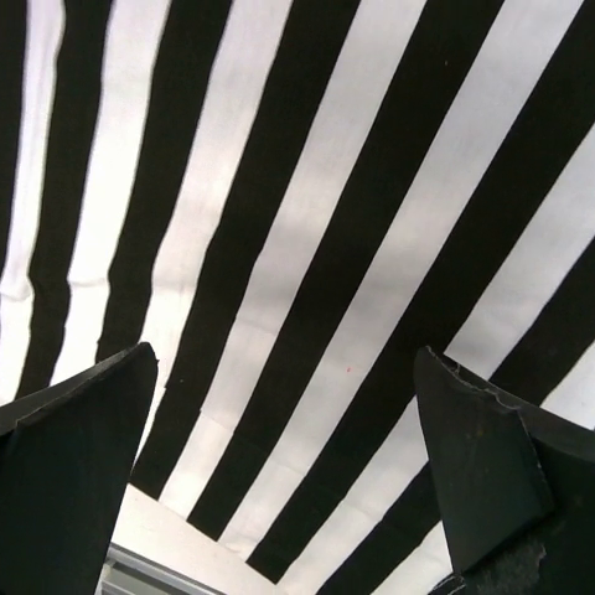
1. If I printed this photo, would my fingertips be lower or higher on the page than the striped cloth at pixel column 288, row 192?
Lower.
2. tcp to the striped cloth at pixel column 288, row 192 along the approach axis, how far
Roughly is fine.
Approximately 2 inches.
